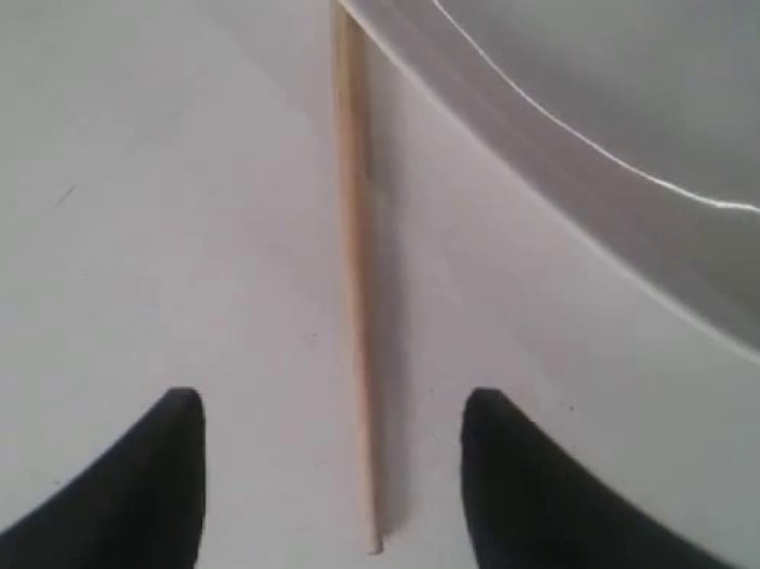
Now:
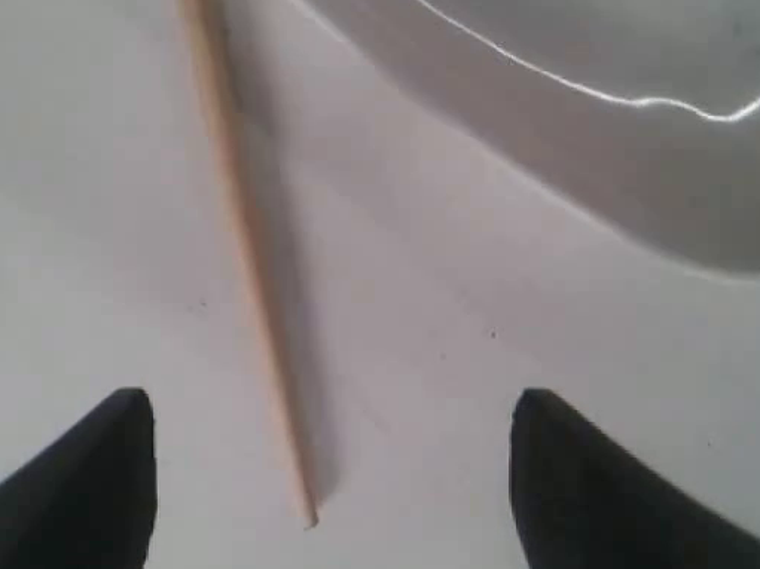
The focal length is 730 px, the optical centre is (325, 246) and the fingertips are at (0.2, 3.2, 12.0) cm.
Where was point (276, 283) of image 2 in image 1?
[377, 326]
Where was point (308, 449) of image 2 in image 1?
[383, 482]
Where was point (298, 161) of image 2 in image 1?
[414, 228]
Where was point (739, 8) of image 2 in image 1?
out of view
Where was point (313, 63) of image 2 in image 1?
[436, 147]
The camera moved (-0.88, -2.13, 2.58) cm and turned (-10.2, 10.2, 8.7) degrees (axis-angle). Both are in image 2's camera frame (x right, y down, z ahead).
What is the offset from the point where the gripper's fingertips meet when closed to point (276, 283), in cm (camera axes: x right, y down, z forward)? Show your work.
In image 1: (377, 326)
Lens distortion: small
Without the rotation = (377, 326) rotated by (10.2, -10.2, -8.7) degrees = (248, 197)
Parallax in y = 197 - 283 = -86 px
Pixels from centre = 197 - 246 = -49 px
Depth = (focal length * move down - pixels from centre * move ahead) / parallax = (730 * (-2.13) - (-49) * 2.58) / (-86) = (-1554.9 - (-126.42)) / (-86) = -1428.48 / (-86) = 16.6 cm
Right of the camera = (x - centre x) * depth / focal length = (276 - 325) * 16.6 / 730 = -1.1 cm
Down from the camera = (y - centre y) * depth / focal length = (283 - 246) * 16.6 / 730 = 0.8 cm
From the fingertips = (right, down, depth) - fingertips = (-1.1, 0.8, 16.6) - (0.2, 3.2, 12.0) = (-1.3, -2.4, 4.6) cm
Would the fingertips close on that exact spot? no
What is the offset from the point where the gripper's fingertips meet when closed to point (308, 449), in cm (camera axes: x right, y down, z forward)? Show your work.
In image 1: (383, 482)
Lens distortion: small
Without the rotation = (383, 482) rotated by (10.2, -10.2, -8.7) degrees = (277, 344)
Parallax in y = 344 - 449 = -105 px
Pixels from centre = 344 - 246 = 98 px
Depth = (focal length * move down - pixels from centre * move ahead) / parallax = (730 * (-2.13) - 98 * 2.58) / (-105) = (-1554.9 - 252.84) / (-105) = -1807.74 / (-105) = 17.2 cm
Right of the camera = (x - centre x) * depth / focal length = (308 - 325) * 17.2 / 730 = -0.4 cm
Down from the camera = (y - centre y) * depth / focal length = (449 - 246) * 17.2 / 730 = 4.8 cm
From the fingertips = (right, down, depth) - fingertips = (-0.4, 4.8, 17.2) - (0.2, 3.2, 12.0) = (-0.6, 1.6, 5.2) cm
Would the fingertips close on that exact spot? no
